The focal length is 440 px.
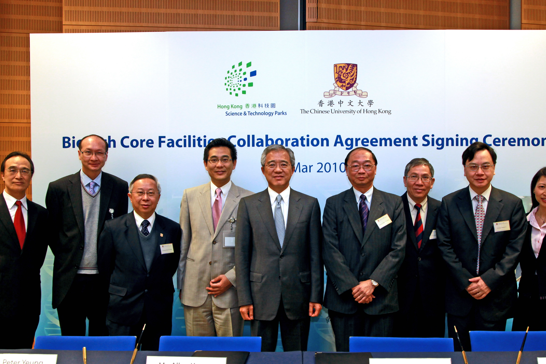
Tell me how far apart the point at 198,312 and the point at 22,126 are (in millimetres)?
2452

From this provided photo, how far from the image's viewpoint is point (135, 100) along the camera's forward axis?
383 centimetres

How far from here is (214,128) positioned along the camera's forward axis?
3798 mm

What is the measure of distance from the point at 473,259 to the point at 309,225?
1150mm

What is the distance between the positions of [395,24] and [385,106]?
89 centimetres

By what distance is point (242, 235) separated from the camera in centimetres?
291

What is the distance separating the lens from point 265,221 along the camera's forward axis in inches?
114

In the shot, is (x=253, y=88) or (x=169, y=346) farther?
(x=253, y=88)

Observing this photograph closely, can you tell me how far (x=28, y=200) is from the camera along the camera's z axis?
3.29 meters

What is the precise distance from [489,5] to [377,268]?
2978mm

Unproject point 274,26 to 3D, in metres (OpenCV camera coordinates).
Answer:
(0.02, -1.43, 4.12)

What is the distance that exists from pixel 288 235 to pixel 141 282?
3.36ft

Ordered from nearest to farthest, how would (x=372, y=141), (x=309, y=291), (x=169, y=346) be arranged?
(x=169, y=346)
(x=309, y=291)
(x=372, y=141)

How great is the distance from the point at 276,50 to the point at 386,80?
0.98m

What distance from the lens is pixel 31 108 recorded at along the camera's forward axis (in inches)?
151

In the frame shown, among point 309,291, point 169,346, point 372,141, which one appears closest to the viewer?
point 169,346

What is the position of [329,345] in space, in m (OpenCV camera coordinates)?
(0.50, 1.46, 3.78)

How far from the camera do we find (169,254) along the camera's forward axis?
301cm

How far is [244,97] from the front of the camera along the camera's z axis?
379 centimetres

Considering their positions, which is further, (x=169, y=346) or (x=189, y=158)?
(x=189, y=158)

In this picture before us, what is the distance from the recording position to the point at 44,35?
3.88m

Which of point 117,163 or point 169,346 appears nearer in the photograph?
point 169,346

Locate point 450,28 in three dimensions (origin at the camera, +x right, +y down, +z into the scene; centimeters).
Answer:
(166, -143, 410)
